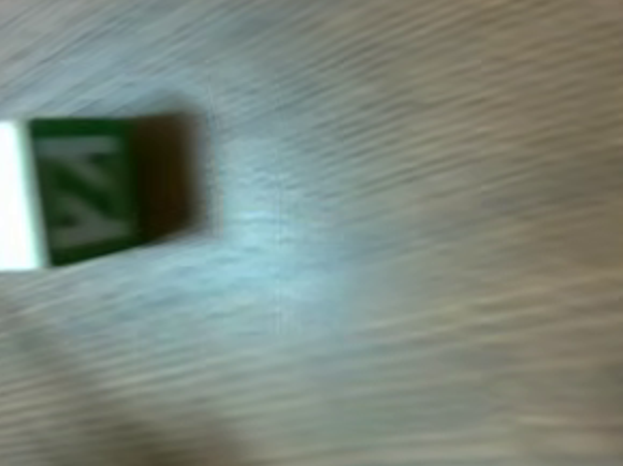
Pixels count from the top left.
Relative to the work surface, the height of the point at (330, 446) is 0 inches.
